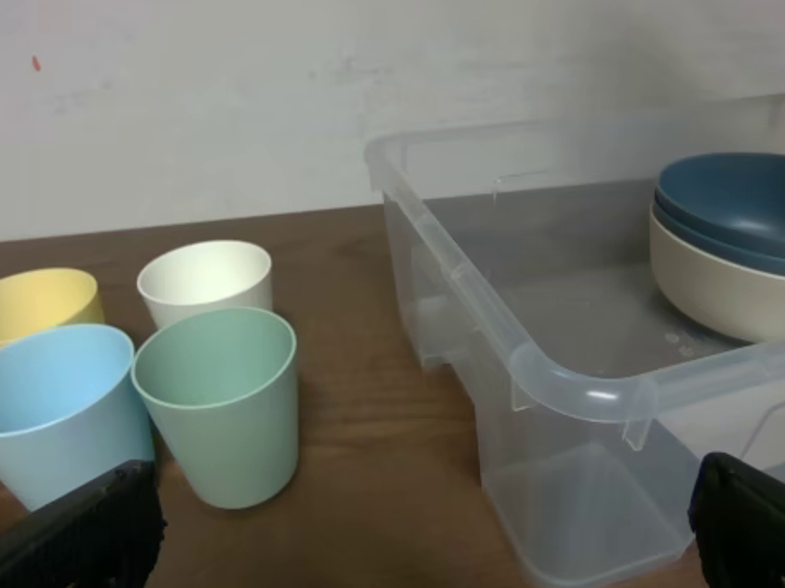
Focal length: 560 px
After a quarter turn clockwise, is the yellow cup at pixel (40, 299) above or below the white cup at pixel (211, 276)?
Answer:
above
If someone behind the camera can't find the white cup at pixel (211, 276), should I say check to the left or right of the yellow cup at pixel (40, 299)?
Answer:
right
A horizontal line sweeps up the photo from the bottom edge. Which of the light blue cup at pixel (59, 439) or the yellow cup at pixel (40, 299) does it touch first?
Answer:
the light blue cup
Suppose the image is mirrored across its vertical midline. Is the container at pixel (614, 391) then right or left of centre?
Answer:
left
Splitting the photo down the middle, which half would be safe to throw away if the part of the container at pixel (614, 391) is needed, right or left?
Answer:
left
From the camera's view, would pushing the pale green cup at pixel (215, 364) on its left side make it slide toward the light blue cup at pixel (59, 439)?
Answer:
no
